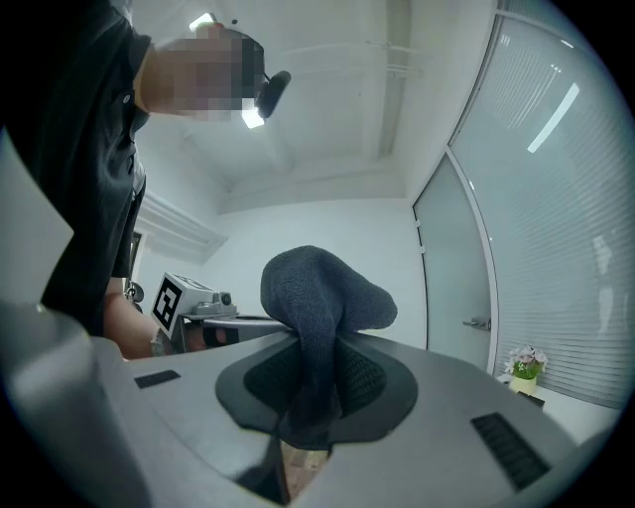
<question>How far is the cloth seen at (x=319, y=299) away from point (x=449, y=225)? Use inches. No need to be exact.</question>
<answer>58 inches</answer>
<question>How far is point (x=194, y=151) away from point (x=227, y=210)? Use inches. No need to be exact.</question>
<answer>47 inches</answer>
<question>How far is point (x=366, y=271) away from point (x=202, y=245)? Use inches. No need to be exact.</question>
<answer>102 inches</answer>
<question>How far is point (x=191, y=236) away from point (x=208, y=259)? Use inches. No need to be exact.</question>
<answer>19 inches</answer>
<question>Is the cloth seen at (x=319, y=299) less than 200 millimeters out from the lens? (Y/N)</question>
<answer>Y</answer>
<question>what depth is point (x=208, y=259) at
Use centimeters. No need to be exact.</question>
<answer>222 centimeters</answer>
